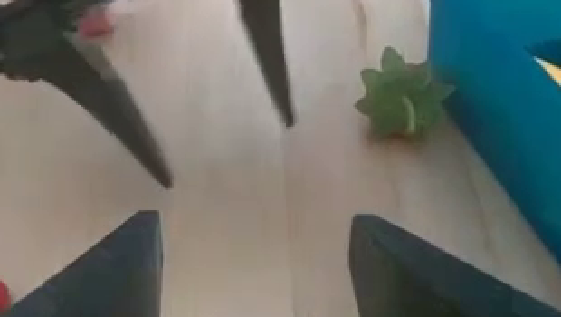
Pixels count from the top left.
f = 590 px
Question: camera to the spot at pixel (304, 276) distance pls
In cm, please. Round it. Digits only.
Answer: 24

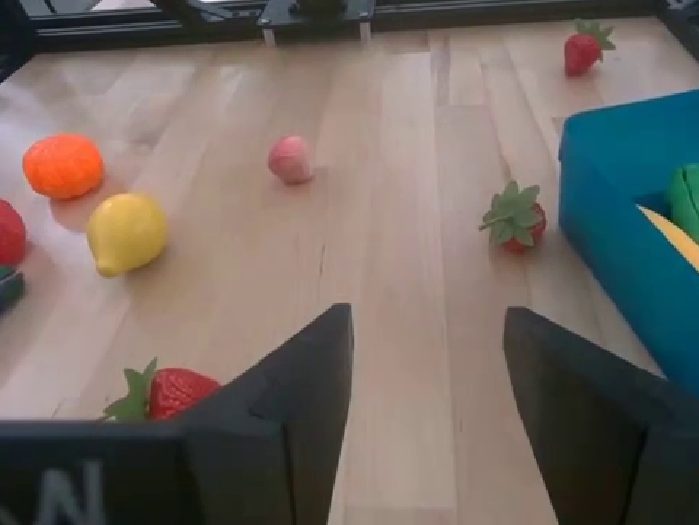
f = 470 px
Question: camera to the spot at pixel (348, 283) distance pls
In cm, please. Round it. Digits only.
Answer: 28

